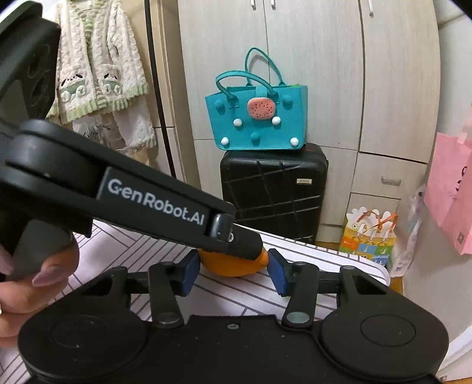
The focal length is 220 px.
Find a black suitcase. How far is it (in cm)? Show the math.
Position in the image: (274, 189)
Endpoints: (221, 178), (323, 195)
Span in the image = √((323 - 221)² + (195 - 178)²) = 103 px
Actual span ≈ 34.5 cm
Depth = focal length × actual span / span in the image = 220 × 34.5 / 103 = 73.7 cm
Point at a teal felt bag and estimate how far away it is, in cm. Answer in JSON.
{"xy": [260, 118], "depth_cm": 61.4}
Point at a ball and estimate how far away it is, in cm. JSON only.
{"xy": [232, 267], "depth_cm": 14.5}
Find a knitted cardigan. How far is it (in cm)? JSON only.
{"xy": [100, 65], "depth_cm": 69.8}
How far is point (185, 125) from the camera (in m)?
1.123
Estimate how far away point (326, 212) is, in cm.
94.5
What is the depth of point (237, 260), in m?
0.143
